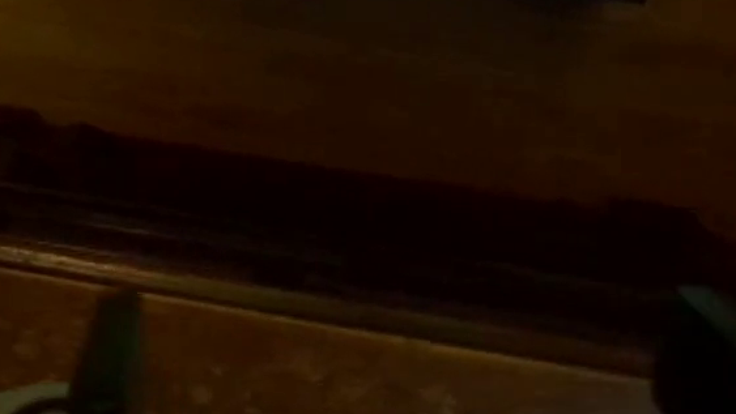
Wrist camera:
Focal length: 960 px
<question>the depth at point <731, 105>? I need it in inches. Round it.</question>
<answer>54 inches</answer>
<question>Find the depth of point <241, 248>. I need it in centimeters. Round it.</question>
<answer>65 centimeters</answer>
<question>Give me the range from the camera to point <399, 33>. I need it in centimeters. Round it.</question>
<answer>136 centimeters</answer>
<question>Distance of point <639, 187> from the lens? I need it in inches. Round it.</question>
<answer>55 inches</answer>
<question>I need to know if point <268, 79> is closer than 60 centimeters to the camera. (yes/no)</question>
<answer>no</answer>
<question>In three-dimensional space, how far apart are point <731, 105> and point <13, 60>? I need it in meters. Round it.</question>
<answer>1.00 meters</answer>
